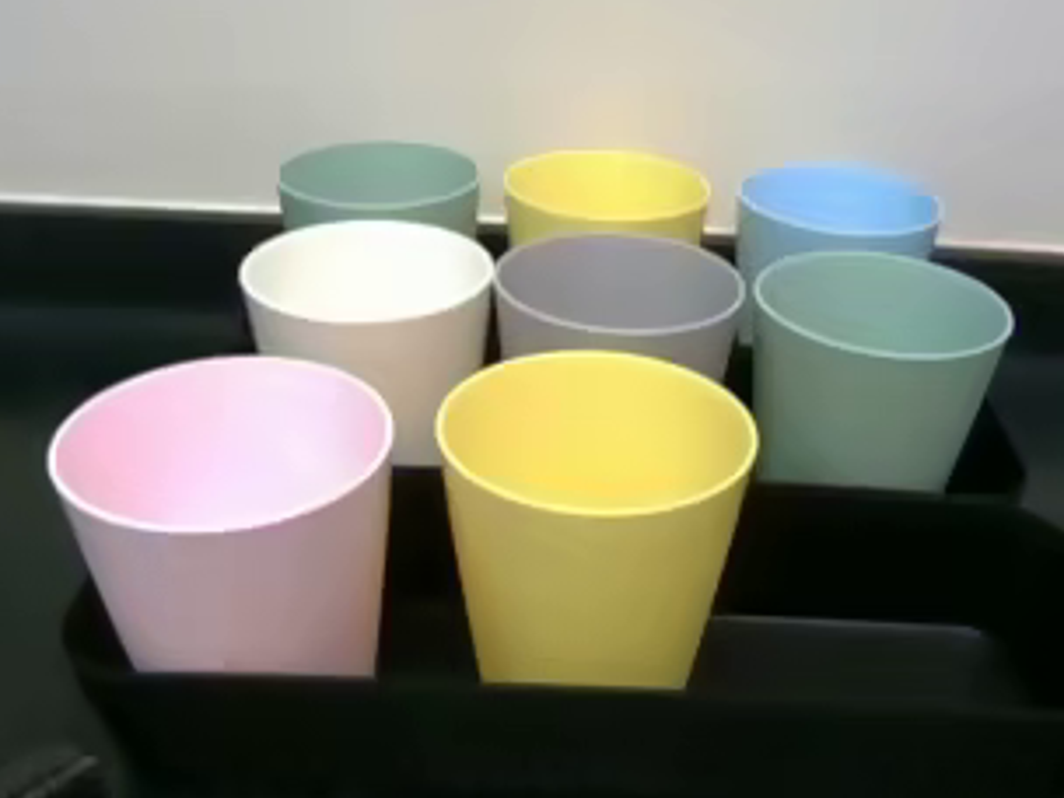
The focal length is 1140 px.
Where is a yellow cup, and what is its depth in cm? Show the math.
Location: (596, 442)
Edge pixels: (598, 351), (598, 684)
Span in the image = 684 − 351 = 333 px
True span ≈ 8.9 cm
Depth = focal length × true span ÷ span in the image = 1140 × 8.9 ÷ 333 = 30.5 cm
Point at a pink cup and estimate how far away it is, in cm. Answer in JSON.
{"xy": [222, 456], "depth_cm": 30.0}
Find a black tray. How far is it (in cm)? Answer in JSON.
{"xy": [915, 670], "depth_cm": 34.1}
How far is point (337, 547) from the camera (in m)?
0.261
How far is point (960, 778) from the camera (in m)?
0.292
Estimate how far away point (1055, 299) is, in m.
0.515
